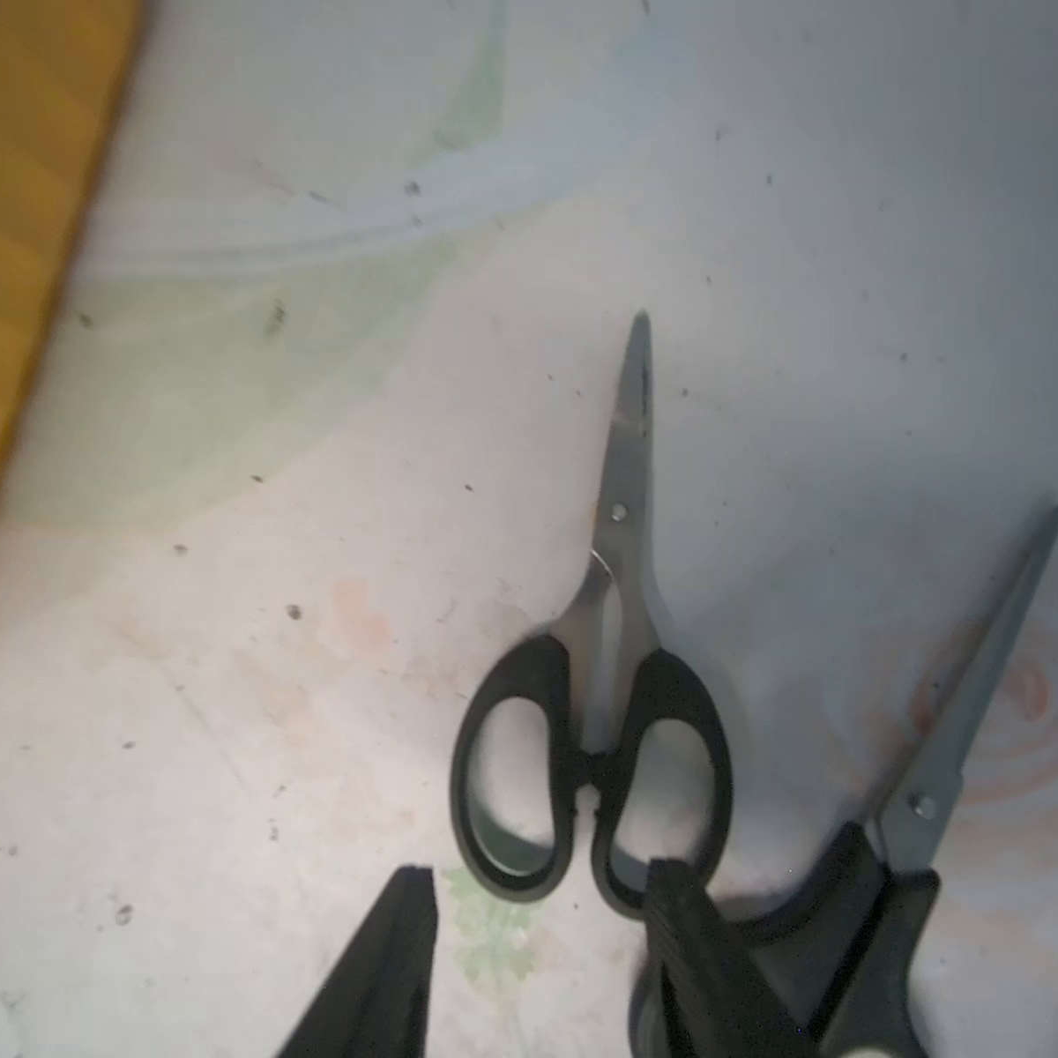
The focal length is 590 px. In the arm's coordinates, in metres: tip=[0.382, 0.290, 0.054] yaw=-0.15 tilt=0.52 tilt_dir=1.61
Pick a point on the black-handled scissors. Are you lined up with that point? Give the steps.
Black-handled scissors: at (543, 670)
Going straight down, the gripper lands at: (541, 796)
Offset right in the picture ≈ 0.001 m
Offset up in the picture ≈ 0.025 m
Picture right, in the arm's axes = (cos(yaw), sin(yaw)) = (cos(-0.15), sin(-0.15)) = (0.989, -0.149)
Picture up, in the arm's axes = (-sin(yaw), cos(yaw)) = (0.149, 0.989)
Move = offset right × picture right + offset up × picture up = 0.001 × (0.989, -0.149) + 0.025 × (0.149, 0.989) = (0.005, 0.025) m
New position = tip + move = (0.382, 0.290) + (0.005, 0.025) = (0.387, 0.315) m
Length of the move = √(0.005² + 0.025²) = 0.025 m
Lined up (within 0.02 m)? 0.025 ≥ 0.02, so no
